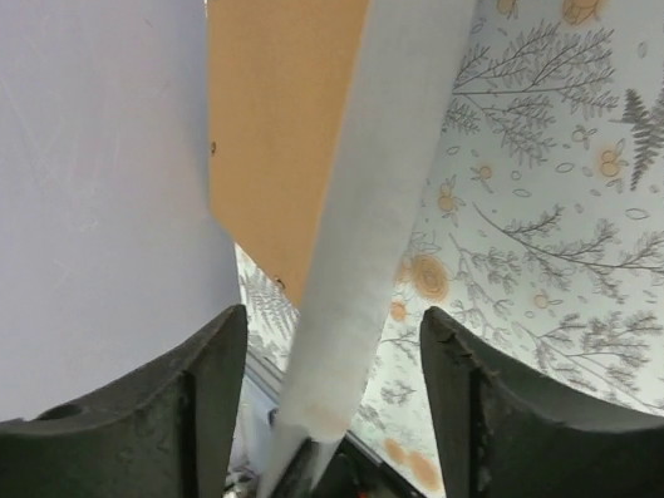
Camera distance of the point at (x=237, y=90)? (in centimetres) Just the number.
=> 54.4
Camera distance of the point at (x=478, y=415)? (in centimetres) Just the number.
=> 8.8
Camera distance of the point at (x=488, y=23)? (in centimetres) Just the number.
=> 28.7
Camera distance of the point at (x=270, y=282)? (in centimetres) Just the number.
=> 61.7
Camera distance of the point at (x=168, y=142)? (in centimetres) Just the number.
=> 64.4
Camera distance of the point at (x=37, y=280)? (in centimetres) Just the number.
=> 59.9
